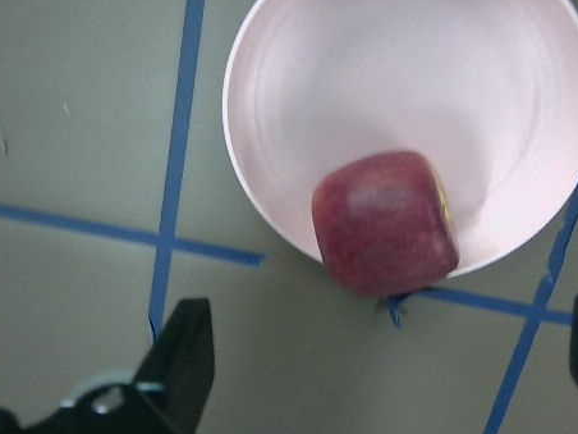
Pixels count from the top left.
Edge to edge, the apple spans 6.9 cm.
